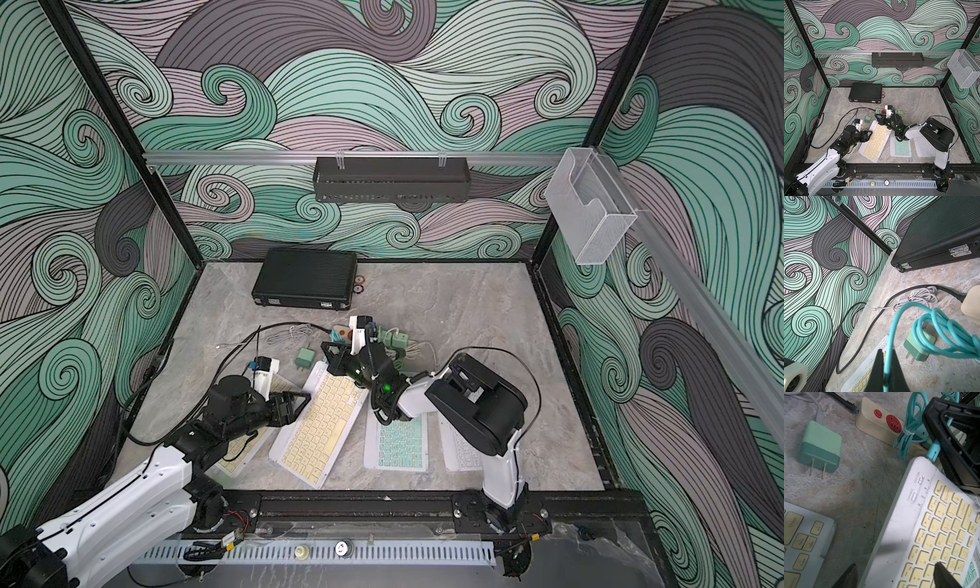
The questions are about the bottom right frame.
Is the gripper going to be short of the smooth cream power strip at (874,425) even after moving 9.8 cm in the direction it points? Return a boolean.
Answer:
true
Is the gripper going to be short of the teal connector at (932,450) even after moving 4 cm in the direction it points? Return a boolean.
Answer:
true
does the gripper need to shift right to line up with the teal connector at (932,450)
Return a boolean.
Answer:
true
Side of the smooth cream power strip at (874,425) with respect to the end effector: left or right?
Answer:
left
